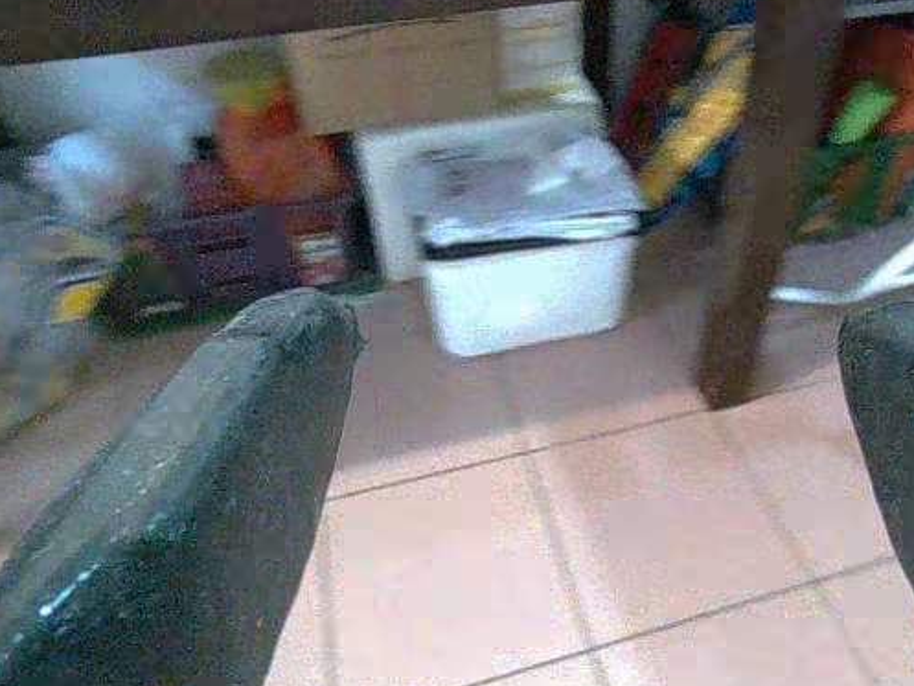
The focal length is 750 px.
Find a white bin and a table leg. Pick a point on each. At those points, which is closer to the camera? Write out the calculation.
White bin: at (543, 293), depth ≈ 103.4 cm
Table leg: at (800, 4), depth ≈ 65.6 cm
Compare the depths: 65.6 < 103.4
Answer: table leg
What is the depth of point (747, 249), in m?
0.853
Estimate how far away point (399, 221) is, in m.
1.150
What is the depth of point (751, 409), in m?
1.018
